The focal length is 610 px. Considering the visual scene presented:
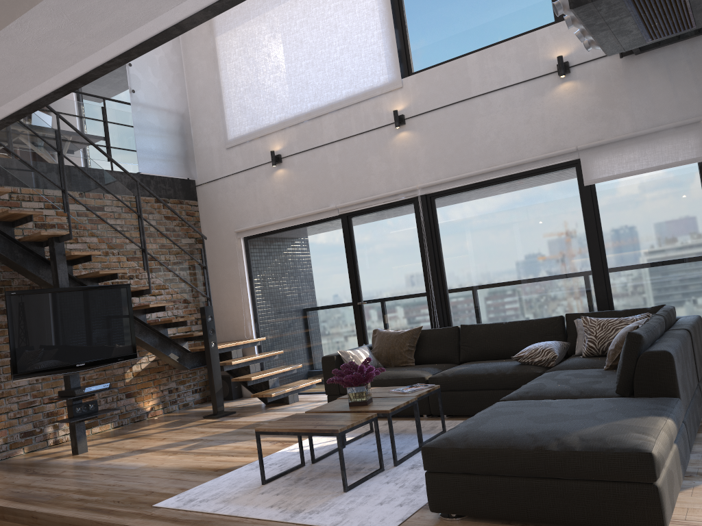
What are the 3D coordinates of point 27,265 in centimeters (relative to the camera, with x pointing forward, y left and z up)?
(571, 304, 7)

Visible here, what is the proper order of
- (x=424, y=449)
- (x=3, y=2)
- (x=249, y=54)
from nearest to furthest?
(x=3, y=2)
(x=424, y=449)
(x=249, y=54)

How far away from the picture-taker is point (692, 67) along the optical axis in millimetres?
4942

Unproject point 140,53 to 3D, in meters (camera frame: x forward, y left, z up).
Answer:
(3.57, 1.24, 1.29)

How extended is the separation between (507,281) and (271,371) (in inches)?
112

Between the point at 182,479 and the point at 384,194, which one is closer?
the point at 182,479

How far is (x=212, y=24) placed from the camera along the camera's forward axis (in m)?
7.91

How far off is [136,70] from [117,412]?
416 cm

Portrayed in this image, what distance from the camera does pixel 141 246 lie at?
6192 millimetres

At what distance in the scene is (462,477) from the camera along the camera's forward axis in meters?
2.72

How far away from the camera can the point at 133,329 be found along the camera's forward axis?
19.7 ft

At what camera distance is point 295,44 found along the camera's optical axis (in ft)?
23.5

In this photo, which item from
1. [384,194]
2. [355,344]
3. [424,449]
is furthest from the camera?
[355,344]

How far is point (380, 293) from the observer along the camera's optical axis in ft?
22.2

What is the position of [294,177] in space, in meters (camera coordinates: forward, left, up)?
(7.27, 0.68, 1.14)

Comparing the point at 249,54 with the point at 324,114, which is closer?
the point at 324,114

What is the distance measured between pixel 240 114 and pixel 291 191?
51.2 inches

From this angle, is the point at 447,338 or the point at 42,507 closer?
the point at 42,507

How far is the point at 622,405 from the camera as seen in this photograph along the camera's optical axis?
296 centimetres

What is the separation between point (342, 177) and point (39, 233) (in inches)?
124

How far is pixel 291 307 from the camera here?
7.45 m

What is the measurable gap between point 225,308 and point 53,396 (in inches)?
94.3

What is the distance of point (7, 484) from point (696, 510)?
4.68 m
